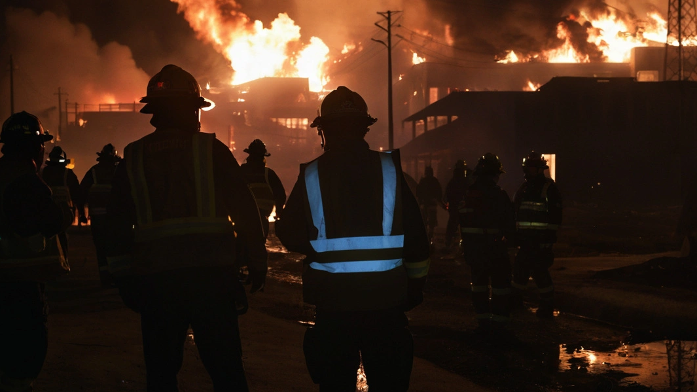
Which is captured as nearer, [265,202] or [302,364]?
[302,364]

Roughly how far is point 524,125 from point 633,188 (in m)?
6.63

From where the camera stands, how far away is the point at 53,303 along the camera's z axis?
334 inches

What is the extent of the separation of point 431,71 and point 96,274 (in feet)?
207

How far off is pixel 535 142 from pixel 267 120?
134 ft

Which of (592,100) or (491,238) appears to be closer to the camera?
(491,238)

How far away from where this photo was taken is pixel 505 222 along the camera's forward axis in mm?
7381

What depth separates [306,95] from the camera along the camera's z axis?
250 ft

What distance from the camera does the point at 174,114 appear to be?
3659 mm

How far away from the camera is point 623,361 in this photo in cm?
642

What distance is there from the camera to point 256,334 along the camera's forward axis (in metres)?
7.09

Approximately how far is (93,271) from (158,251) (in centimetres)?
875

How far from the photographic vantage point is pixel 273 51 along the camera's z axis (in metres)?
77.1

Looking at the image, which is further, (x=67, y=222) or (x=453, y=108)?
(x=453, y=108)

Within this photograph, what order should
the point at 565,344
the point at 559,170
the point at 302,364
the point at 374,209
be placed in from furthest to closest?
the point at 559,170 → the point at 565,344 → the point at 302,364 → the point at 374,209

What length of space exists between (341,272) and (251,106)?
7318cm

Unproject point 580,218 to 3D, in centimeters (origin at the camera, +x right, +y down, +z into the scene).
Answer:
(894, 86, 2615)

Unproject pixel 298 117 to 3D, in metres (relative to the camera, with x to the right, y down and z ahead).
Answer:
(-5.40, -8.42, 73.52)

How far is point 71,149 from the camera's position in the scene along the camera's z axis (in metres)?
72.0

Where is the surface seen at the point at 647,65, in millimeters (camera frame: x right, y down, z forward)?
(29323, -12773, 66342)

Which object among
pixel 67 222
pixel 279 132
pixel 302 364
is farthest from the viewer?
pixel 279 132

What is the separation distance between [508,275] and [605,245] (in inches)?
429

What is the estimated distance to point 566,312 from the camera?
9.07m
